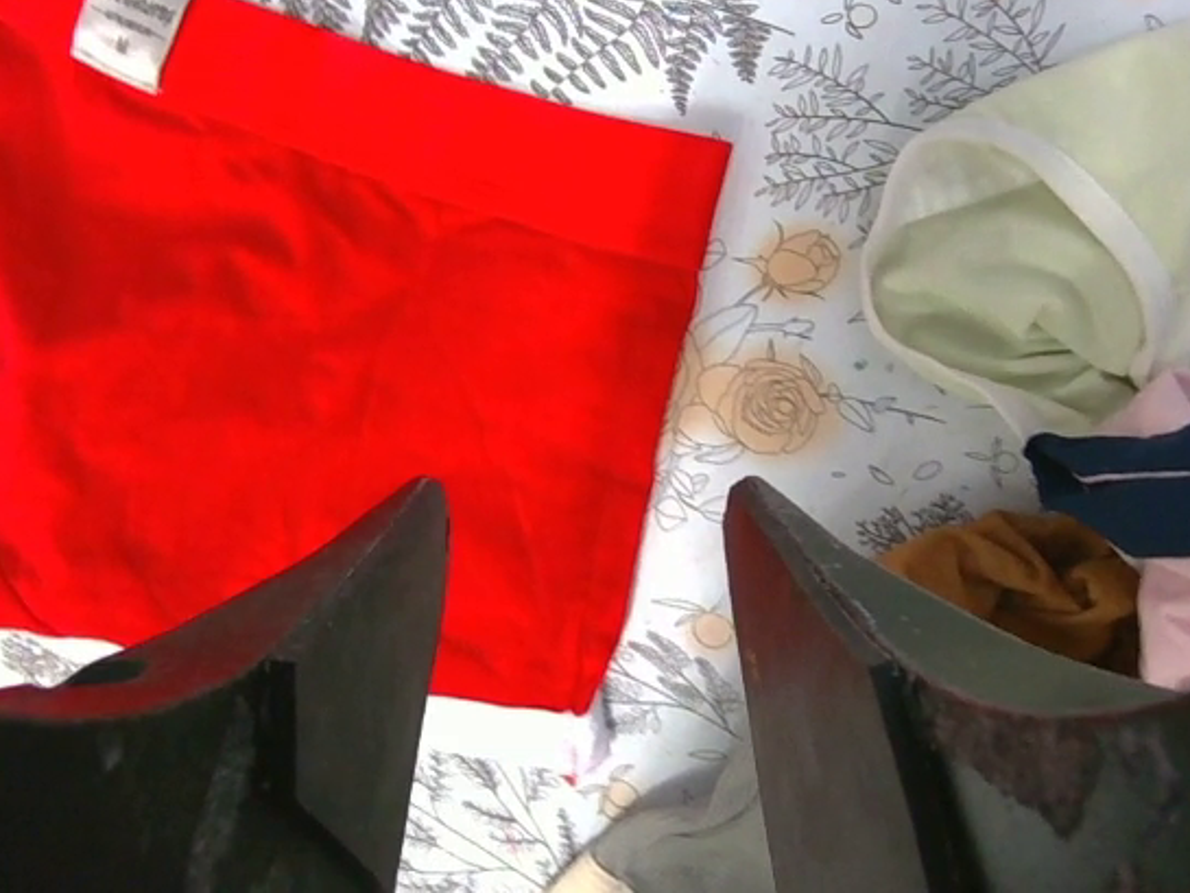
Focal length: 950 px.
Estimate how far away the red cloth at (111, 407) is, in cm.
28.5
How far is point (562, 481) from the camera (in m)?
0.270
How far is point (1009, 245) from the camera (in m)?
0.232
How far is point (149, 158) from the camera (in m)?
0.280
